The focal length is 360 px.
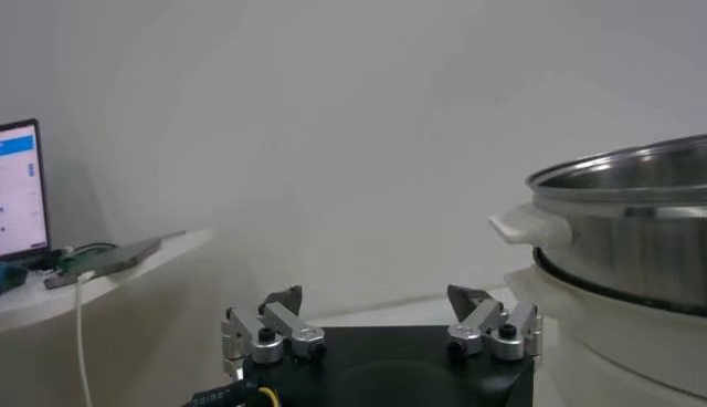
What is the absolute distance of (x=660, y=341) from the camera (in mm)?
225

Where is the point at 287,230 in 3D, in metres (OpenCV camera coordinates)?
(-0.127, 0.043, 0.666)

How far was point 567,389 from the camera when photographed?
13.06 inches

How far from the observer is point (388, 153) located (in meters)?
0.63

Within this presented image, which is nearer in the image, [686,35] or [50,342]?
[686,35]

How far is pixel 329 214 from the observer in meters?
0.66

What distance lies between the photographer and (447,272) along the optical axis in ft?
2.13

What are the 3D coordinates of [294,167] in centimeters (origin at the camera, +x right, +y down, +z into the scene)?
(-11.2, -7.0, 64.9)

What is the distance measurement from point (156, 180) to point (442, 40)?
570 millimetres

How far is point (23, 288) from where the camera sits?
392mm

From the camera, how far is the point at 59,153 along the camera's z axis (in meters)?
0.69

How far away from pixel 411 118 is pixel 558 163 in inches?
10.11

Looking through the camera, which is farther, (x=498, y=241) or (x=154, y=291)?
(x=154, y=291)

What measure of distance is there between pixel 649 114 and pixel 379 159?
17.31 inches

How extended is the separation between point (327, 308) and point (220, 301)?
210mm

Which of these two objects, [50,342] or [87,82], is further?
[50,342]

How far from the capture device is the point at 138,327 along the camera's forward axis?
723mm

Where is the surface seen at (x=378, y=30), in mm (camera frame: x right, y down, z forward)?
(36, -294, 603)

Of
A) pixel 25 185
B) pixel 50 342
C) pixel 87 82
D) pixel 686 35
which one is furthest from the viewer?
pixel 50 342

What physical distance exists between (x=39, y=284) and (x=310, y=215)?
0.38m

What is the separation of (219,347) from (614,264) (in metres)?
0.69

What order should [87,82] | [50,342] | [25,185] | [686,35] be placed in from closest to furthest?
[686,35] → [25,185] → [87,82] → [50,342]

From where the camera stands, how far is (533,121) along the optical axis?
1.966ft
